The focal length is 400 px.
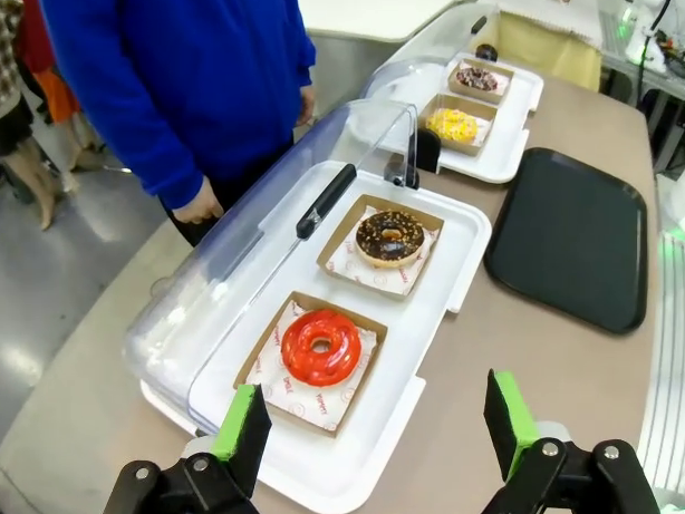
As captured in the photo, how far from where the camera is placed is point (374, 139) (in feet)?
1.392

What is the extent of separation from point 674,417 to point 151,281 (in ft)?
6.405

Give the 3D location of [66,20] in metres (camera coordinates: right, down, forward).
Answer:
(-0.376, -0.325, 0.389)

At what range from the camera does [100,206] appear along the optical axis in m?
2.108

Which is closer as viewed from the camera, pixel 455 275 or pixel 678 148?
pixel 455 275

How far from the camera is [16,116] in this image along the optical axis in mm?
1599

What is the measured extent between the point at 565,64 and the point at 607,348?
1229 mm

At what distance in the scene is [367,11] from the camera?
1.190 meters

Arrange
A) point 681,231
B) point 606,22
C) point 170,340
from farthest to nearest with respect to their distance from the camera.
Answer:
point 606,22 > point 681,231 > point 170,340

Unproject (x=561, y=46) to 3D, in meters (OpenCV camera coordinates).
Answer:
(0.792, -0.770, 1.176)

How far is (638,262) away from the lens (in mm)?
532

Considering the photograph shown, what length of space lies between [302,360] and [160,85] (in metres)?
0.488

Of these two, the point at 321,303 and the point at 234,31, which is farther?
the point at 234,31

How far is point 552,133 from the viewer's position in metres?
0.735

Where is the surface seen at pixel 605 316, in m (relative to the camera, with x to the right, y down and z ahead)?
(0.368, 0.081, 0.480)

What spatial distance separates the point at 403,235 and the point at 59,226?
2.371 metres

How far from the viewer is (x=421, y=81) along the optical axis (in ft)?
1.823

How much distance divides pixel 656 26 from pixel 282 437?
1.858 m

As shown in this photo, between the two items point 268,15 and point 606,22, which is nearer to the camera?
point 268,15

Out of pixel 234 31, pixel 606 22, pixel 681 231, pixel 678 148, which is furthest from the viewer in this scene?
pixel 678 148

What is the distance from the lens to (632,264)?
0.529 metres

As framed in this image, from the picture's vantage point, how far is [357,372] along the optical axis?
0.452 metres

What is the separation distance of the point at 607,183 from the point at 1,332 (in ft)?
8.622
